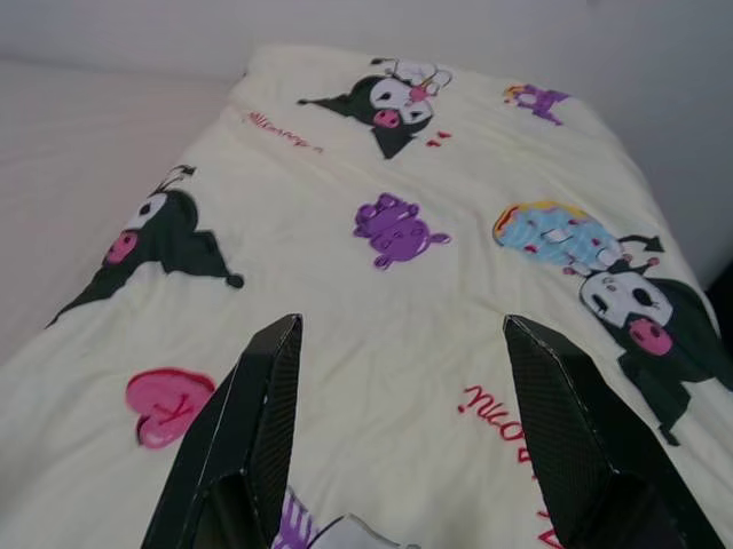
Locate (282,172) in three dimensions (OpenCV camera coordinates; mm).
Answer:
(-115, -131, 629)

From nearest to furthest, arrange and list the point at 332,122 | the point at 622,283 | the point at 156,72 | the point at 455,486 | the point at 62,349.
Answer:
the point at 455,486, the point at 62,349, the point at 622,283, the point at 332,122, the point at 156,72

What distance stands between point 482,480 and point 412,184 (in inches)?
15.33

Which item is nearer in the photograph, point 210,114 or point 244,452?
point 244,452

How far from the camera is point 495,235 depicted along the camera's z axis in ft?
1.819

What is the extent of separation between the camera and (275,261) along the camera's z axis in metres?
0.519

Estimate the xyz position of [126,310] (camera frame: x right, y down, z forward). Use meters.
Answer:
(-0.233, 0.040, 0.449)

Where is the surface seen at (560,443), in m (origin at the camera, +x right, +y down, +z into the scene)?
(0.034, 0.031, 0.082)

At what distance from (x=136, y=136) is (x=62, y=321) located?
45.4 centimetres

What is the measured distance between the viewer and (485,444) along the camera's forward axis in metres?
0.377

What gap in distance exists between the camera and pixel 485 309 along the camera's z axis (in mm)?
480

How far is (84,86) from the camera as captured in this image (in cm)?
89.3

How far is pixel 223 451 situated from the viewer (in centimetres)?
6.9

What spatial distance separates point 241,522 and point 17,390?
16.63 inches

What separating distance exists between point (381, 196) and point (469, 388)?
0.289m

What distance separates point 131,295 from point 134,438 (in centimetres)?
15.5

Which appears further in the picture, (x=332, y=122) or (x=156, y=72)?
(x=156, y=72)

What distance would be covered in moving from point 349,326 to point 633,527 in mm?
400

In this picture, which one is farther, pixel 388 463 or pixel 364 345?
pixel 364 345

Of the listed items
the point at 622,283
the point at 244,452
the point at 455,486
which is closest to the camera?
the point at 244,452

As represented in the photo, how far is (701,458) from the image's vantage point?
0.384 m

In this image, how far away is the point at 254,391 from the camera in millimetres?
79

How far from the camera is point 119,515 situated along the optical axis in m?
0.326
